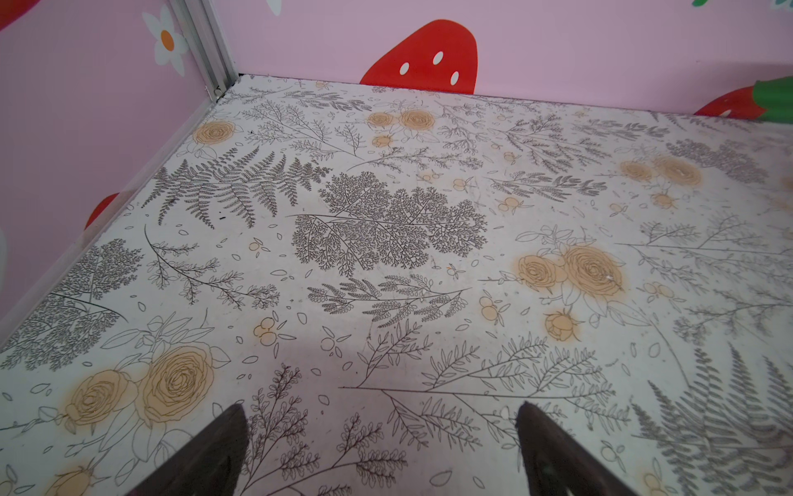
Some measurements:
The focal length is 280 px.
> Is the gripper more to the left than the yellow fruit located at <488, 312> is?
yes
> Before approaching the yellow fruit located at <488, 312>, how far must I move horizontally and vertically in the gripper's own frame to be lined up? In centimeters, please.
Right: 7.1 centimeters, then down: 2.4 centimeters.
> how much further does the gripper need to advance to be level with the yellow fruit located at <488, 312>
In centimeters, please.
8.8 centimeters.
